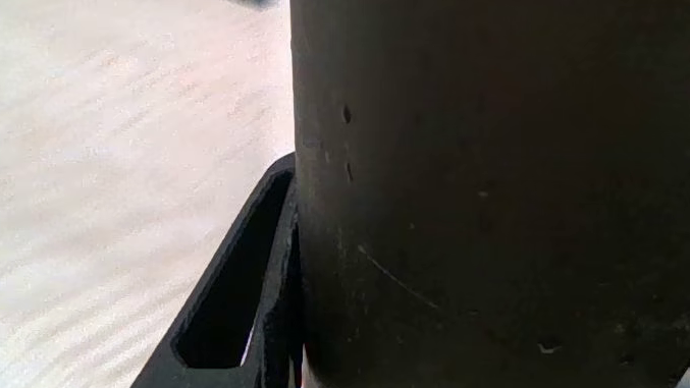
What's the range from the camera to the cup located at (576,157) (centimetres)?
Approximately 5.3 cm

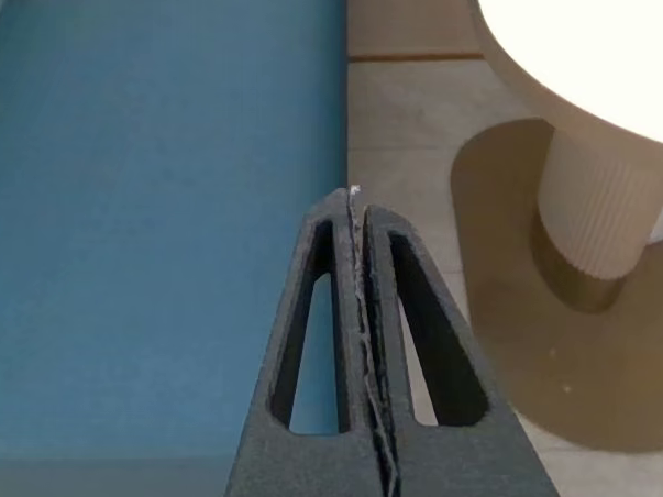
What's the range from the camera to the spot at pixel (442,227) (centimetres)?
Approximately 130.6 cm

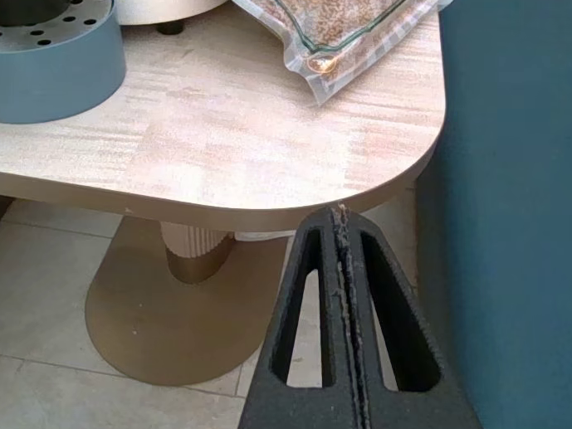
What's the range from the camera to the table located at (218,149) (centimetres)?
Approximately 36.0 cm

